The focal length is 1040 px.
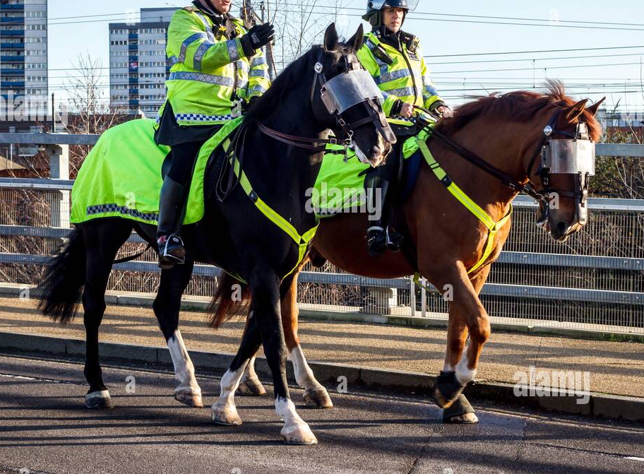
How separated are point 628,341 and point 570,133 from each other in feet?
13.3

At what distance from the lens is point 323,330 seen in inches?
434

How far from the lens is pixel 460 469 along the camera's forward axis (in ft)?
20.6

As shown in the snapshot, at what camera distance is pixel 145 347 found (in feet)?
32.5

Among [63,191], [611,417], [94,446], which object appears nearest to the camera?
[94,446]

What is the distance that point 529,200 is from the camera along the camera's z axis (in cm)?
1063

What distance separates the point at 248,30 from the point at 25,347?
15.0 feet

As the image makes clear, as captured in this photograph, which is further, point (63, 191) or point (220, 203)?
point (63, 191)

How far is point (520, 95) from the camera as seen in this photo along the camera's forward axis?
768 cm

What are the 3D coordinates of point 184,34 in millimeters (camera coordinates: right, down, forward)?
(-995, -1469, 7554)

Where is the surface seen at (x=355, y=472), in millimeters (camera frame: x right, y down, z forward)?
(198, 1389, 6141)

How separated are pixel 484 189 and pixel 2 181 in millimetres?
7379

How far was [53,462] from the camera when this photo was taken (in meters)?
6.22

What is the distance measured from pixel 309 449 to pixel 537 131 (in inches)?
108

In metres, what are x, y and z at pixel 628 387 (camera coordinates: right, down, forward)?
(2.46, 1.21, 8.31)

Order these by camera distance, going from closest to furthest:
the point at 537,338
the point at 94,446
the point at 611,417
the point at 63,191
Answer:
1. the point at 94,446
2. the point at 611,417
3. the point at 537,338
4. the point at 63,191

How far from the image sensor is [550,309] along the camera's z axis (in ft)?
36.4

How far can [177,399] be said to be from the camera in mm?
7945

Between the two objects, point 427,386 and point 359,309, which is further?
point 359,309

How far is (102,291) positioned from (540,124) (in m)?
3.63

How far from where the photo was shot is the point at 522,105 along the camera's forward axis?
759 centimetres

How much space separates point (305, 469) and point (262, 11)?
1556 centimetres

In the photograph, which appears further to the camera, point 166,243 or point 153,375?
point 153,375
